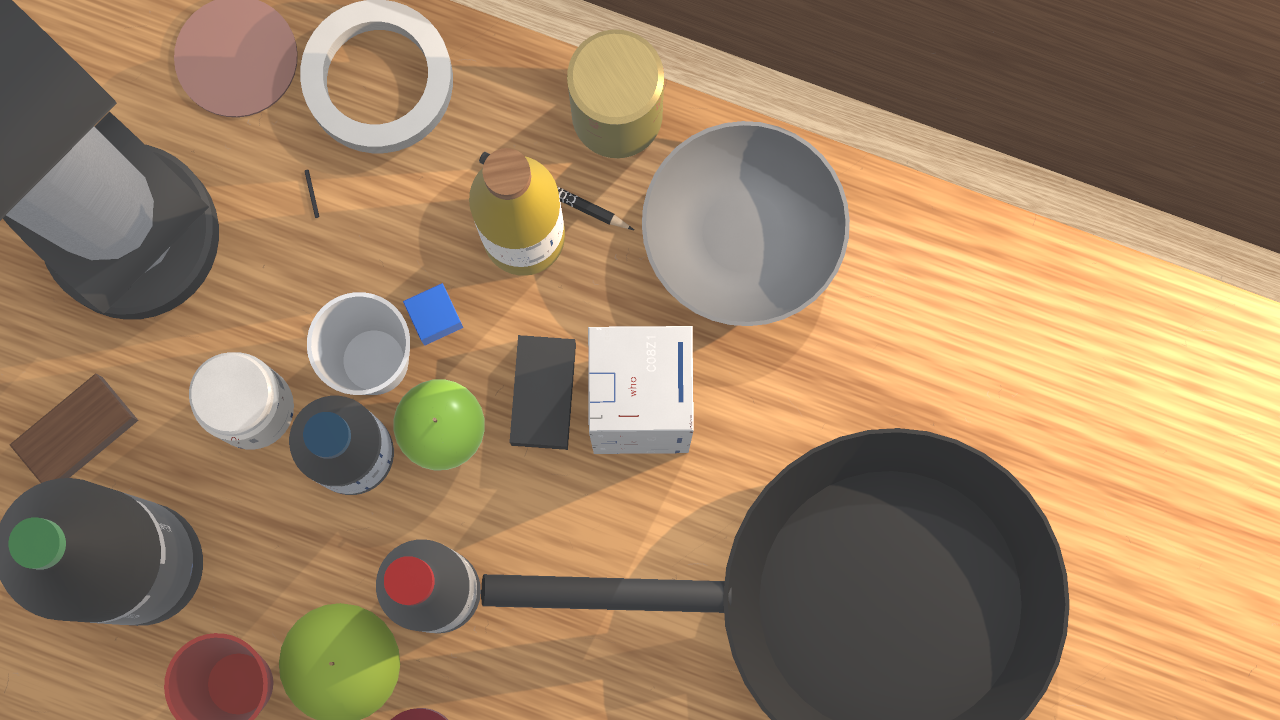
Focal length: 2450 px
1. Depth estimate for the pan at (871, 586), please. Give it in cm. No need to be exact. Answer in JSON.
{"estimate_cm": 174}
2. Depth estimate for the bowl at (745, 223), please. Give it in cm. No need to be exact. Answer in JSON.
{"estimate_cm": 177}
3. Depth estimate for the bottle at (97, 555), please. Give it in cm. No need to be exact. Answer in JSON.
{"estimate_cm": 148}
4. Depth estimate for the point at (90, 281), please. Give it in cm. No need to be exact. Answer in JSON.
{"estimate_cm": 164}
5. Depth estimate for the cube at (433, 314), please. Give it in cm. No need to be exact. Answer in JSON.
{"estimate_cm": 173}
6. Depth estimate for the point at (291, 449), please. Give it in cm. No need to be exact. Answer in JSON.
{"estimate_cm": 165}
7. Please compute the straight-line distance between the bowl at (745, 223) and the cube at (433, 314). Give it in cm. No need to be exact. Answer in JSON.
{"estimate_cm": 23}
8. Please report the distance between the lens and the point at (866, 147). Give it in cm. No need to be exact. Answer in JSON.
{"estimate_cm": 270}
